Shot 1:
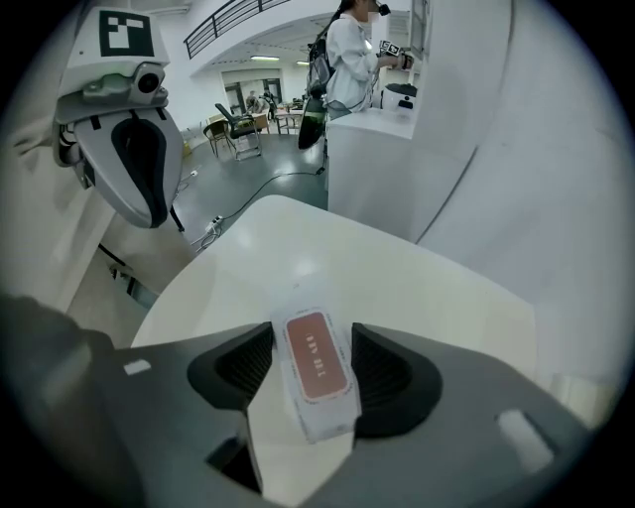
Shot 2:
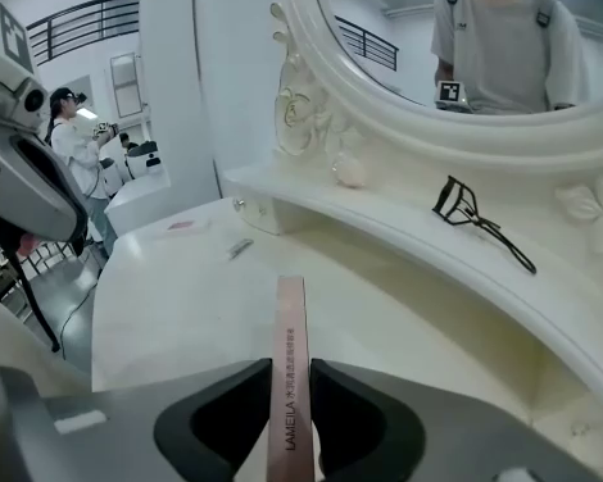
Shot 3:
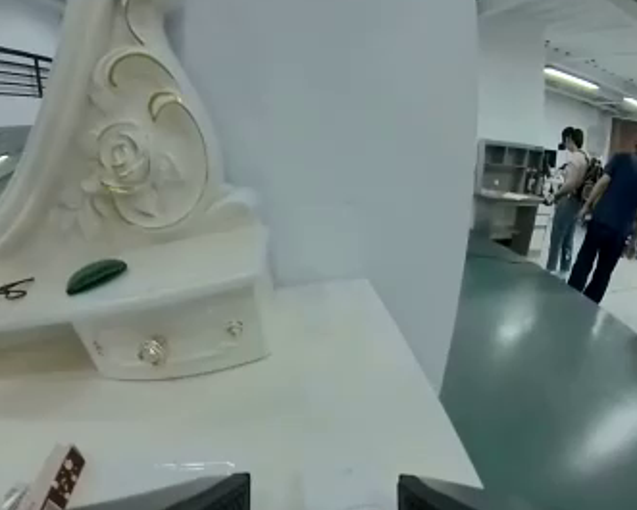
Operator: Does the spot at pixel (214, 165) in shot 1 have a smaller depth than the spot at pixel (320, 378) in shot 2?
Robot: Nope
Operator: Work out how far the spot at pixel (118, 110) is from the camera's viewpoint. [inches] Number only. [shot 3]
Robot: 10.3
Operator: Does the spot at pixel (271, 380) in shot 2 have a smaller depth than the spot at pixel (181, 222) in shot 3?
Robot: Yep
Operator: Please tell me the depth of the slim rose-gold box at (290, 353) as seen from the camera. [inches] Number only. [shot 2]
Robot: 3.9
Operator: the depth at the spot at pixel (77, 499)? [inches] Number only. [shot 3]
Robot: 4.5
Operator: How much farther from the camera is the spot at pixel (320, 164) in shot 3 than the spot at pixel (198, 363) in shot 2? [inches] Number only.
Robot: 8.2
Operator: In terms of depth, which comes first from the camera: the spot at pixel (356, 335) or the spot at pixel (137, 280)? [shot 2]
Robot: spot at pixel (356, 335)
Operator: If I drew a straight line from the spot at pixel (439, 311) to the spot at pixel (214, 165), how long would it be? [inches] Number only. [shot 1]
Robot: 119.2
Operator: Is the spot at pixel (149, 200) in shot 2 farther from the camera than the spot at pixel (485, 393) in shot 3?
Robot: Nope
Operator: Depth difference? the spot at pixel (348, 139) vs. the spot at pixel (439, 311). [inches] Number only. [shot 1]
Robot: 17.5
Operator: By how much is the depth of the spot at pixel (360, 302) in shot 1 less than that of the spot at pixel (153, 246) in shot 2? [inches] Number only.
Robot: 7.9
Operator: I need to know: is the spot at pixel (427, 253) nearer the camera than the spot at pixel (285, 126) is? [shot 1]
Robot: Yep
